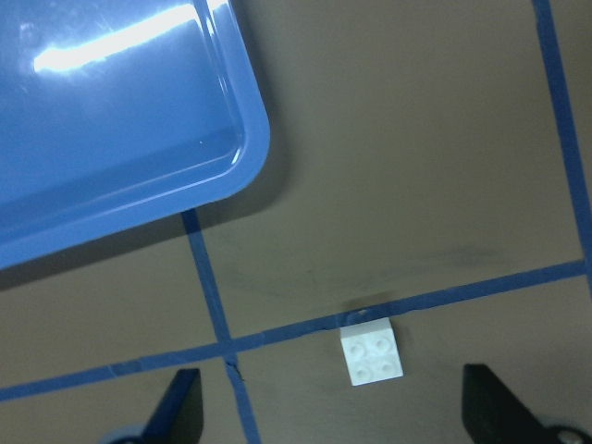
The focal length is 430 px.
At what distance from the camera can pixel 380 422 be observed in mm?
290

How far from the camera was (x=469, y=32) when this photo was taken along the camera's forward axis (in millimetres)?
256

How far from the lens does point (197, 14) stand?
265 millimetres

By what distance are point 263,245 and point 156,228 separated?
72 millimetres

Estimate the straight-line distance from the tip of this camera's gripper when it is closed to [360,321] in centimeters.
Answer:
12.6

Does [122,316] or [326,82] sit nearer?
[326,82]

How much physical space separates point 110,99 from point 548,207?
0.284m

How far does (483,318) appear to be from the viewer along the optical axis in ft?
0.902

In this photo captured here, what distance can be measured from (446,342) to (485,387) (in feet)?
0.521

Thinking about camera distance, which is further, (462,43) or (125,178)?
(125,178)

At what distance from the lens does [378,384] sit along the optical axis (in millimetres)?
287

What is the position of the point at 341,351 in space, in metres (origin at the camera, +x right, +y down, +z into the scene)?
(0.029, 0.086, 0.286)

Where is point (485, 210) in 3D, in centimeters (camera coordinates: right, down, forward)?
(11.6, -0.7, 26.7)

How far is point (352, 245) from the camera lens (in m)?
0.277

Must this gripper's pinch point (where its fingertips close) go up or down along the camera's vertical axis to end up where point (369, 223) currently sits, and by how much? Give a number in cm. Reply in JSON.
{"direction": "up", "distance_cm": 5.7}

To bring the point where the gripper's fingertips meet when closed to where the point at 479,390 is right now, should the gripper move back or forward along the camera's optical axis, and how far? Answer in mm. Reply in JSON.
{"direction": "back", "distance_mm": 28}

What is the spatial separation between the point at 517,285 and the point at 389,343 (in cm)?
9.0

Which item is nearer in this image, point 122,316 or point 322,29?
point 322,29

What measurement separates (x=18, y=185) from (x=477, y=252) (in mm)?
305

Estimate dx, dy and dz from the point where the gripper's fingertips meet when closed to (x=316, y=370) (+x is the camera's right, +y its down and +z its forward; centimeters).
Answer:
(0.1, 4.2, 12.9)

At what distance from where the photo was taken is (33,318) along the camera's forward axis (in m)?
0.301

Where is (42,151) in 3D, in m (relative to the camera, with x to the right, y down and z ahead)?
(-0.170, -0.047, 0.285)

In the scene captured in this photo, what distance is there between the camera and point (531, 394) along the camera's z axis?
278mm

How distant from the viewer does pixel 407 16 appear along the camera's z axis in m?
0.257

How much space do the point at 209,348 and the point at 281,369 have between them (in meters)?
0.051
